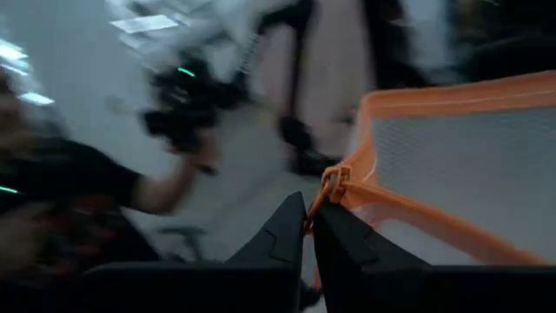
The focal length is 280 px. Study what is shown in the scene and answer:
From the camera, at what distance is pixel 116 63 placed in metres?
2.117

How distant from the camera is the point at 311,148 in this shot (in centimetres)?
68.9

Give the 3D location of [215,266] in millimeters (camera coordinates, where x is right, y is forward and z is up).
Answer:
(-8, 35, -14)

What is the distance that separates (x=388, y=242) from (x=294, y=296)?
3.9 cm

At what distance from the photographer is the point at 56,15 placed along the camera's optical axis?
6.638 feet

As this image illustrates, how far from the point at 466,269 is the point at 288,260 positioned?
0.107 feet

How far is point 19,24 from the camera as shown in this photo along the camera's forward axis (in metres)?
1.985

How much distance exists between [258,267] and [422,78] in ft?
1.628

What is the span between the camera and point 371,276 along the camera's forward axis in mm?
52

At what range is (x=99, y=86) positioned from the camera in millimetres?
2112

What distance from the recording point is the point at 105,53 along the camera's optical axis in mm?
2102

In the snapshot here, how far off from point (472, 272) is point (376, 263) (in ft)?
0.080

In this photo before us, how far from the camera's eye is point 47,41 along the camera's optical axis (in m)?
2.027

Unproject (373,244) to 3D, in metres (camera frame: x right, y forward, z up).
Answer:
(0.022, 0.066, -0.020)

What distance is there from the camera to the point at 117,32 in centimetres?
209.5

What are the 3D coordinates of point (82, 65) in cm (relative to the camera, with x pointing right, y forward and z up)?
(-147.5, 208.4, 68.8)
